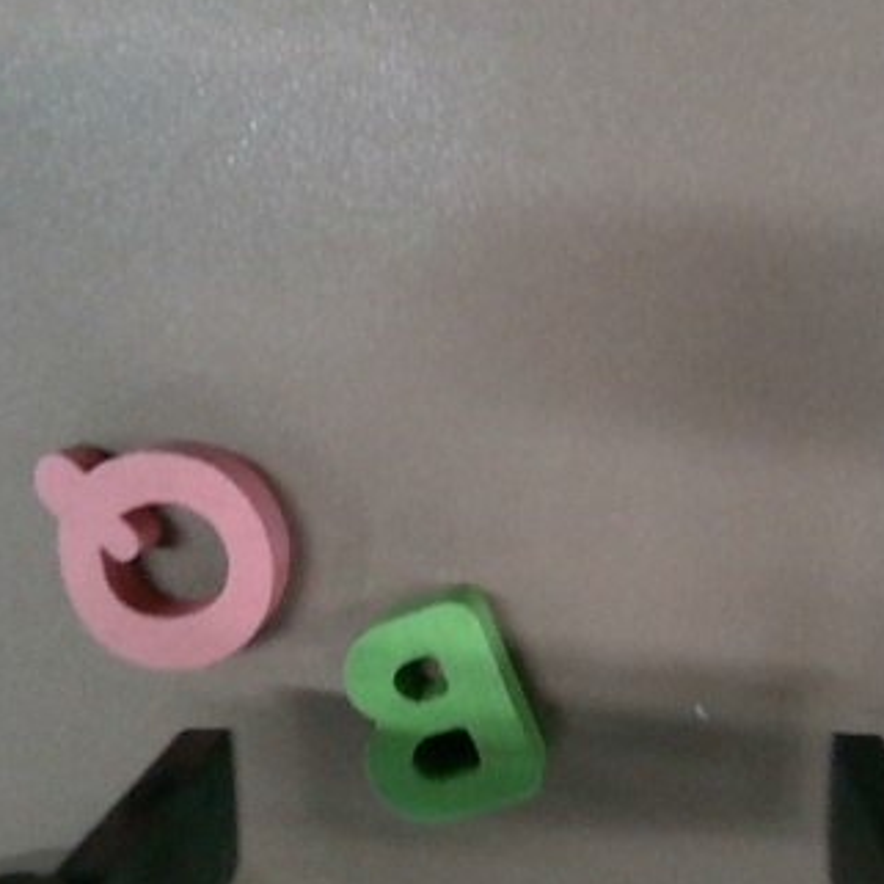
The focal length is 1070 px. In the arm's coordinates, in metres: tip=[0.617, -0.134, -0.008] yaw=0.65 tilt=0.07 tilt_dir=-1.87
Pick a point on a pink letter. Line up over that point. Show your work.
Pink letter: pixel (169, 552)
Going straight down, the gripper lands at: (531, 798)
Offset right in the image ~ -0.053 m
Offset up in the image ~ 0.039 m
Image right, in the arm's axes = (cos(yaw), sin(yaw)) = (cos(0.65), sin(0.65)) = (0.796, 0.605)
Image up, in the arm's axes = (-sin(yaw), cos(yaw)) = (-0.605, 0.796)
Move = offset right * image right + offset up * image up = -0.053 * (0.796, 0.605) + 0.039 * (-0.605, 0.796) = (-0.066, -0.001) m
New position = tip + move = (0.617, -0.134) + (-0.066, -0.001) = (0.551, -0.135) m
Distance to move = sqrt((-0.066)**2 + (-0.001)**2) = 0.066 m
Lined up before the move (within 0.02 m)? 0.066 >= 0.02, so no
